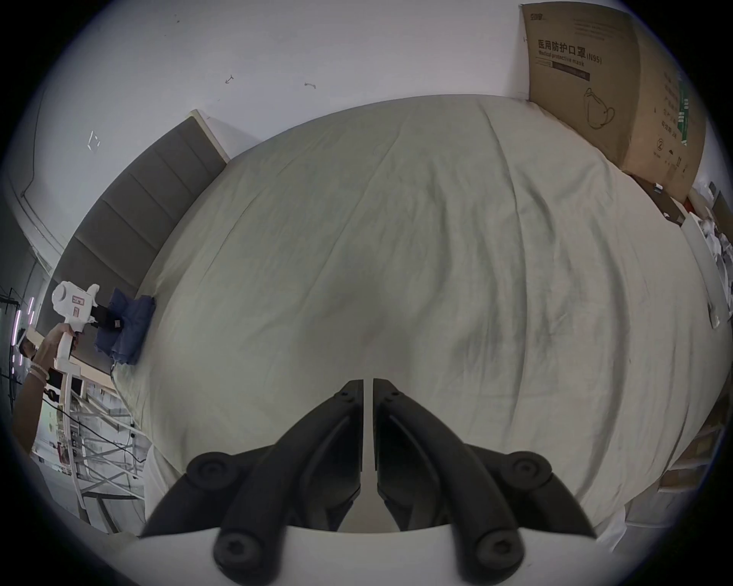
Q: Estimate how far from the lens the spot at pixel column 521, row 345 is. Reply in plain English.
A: In this image, the depth of the spot at pixel column 521, row 345 is roughly 15.3 centimeters.
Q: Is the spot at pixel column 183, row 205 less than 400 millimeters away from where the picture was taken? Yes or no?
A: no
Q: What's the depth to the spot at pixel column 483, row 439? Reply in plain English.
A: The z-distance from the camera to the spot at pixel column 483, row 439 is 12.7 centimeters.
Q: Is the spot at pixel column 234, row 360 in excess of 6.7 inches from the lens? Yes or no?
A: yes
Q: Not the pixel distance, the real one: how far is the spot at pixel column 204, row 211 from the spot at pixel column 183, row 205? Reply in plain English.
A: Taking depth into account, the spot at pixel column 204, row 211 and the spot at pixel column 183, row 205 are 31.5 centimeters apart.
